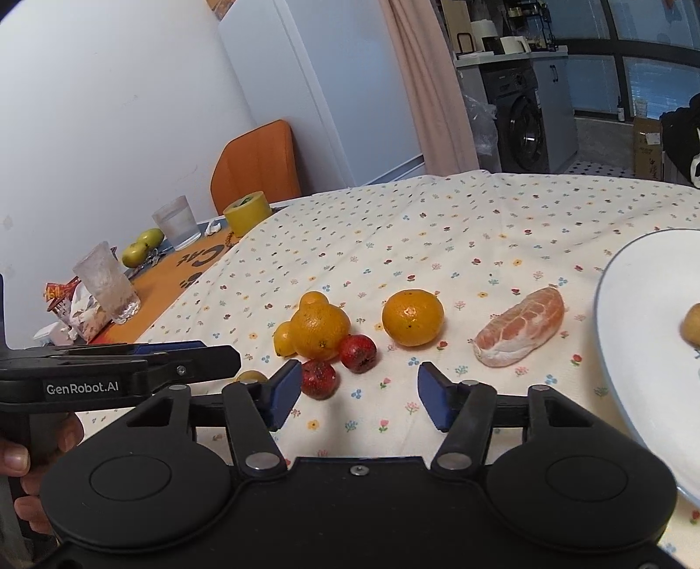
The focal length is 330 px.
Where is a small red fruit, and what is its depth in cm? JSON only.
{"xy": [358, 350], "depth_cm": 20.3}
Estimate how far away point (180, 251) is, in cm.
62.6
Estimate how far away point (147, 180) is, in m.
1.043
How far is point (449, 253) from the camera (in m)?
0.279
